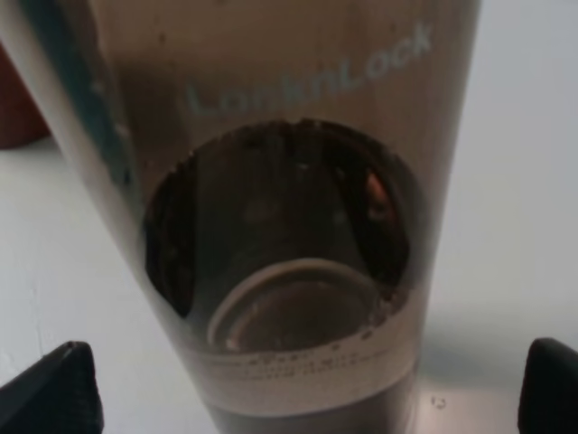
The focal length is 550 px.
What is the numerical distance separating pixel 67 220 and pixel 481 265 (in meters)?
0.168

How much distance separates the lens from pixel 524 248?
7.92 inches

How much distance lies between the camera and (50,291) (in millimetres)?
212

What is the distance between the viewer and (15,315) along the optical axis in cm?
20.7

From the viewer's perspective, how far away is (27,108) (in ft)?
0.806

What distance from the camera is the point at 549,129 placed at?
0.238m

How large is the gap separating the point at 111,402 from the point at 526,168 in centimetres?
17.9

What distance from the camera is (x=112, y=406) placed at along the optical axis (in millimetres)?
179

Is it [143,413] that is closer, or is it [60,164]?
[143,413]

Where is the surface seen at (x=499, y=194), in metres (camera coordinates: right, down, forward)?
(0.082, -0.009, 0.218)

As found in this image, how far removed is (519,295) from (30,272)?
7.21 inches

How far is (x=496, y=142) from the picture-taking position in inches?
9.33

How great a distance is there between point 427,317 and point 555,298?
4.3 centimetres

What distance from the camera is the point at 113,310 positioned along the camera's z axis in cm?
20.3

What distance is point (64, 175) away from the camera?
0.253 m

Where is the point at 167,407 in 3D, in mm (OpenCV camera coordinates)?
(-39, 60, 177)

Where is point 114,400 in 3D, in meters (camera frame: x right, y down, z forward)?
(-0.058, 0.059, 0.181)

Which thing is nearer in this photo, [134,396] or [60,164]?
[134,396]

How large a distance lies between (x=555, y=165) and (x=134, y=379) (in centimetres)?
18.0
